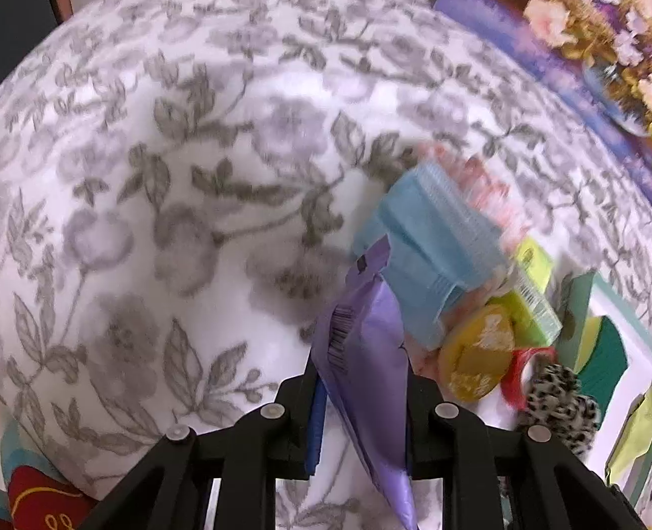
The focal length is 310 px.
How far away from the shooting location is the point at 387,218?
178mm

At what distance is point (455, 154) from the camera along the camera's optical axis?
240mm

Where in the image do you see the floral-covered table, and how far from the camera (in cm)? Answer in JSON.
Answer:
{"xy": [154, 179], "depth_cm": 19.1}

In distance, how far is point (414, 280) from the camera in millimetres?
148

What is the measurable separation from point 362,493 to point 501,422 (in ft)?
0.381

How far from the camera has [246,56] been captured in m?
0.234

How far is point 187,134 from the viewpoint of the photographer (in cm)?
20.4

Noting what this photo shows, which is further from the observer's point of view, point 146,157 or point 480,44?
point 480,44

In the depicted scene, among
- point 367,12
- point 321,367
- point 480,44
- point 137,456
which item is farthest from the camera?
point 480,44

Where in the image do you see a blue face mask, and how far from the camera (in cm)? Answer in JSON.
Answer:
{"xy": [426, 250], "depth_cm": 15.0}

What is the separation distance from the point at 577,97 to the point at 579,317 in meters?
0.360

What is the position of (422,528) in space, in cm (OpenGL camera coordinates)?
(6.4, -18.9, -15.4)

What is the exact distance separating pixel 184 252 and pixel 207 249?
0.015m

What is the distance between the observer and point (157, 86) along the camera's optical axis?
0.692 ft

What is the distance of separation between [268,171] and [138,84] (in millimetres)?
167

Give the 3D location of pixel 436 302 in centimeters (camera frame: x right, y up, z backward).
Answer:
(5.0, -1.7, -13.4)

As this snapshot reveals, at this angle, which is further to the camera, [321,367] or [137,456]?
[137,456]

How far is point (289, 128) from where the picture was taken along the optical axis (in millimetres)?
218

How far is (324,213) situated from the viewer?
0.205 m
